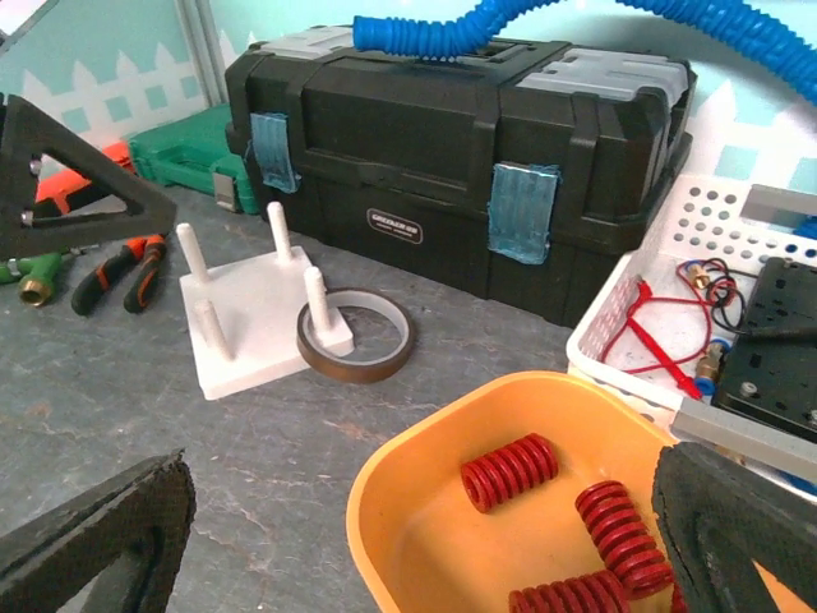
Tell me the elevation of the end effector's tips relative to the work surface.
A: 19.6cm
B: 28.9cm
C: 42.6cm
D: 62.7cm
A
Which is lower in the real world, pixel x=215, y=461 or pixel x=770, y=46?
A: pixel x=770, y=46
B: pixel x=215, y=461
B
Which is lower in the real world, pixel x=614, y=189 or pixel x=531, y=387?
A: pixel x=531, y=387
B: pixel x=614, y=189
A
